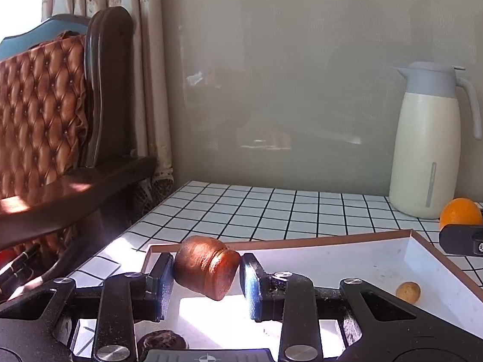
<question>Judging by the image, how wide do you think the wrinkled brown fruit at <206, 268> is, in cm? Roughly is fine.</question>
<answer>3 centimeters.</answer>
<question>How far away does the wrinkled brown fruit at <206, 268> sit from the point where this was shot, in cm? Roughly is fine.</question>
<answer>14 centimeters.</answer>
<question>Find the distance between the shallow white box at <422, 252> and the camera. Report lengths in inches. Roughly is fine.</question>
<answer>12 inches.</answer>
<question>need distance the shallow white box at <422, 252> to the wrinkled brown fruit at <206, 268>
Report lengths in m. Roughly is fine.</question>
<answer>0.32 meters.</answer>
